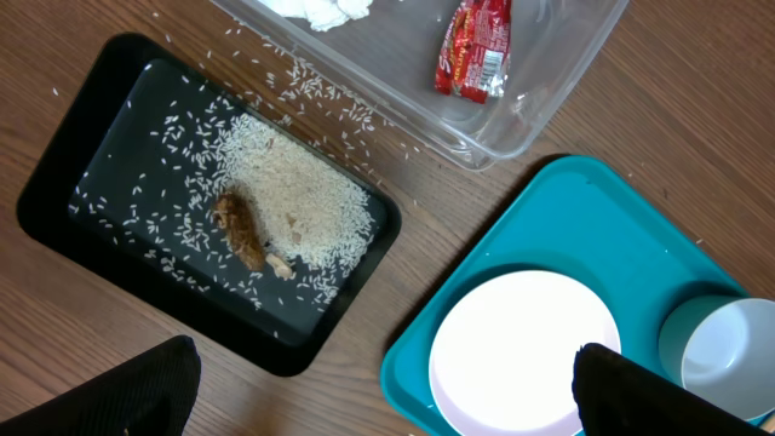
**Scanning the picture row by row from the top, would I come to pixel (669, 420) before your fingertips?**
no

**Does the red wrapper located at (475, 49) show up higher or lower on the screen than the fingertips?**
higher

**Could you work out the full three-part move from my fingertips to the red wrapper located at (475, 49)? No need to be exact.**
7 cm to the right, 6 cm up, 28 cm forward

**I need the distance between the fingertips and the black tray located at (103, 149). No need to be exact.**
about 36 cm

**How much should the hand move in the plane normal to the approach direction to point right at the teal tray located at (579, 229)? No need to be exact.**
18 cm to the right, 10 cm down

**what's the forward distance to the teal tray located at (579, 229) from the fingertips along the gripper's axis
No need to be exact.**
about 27 cm

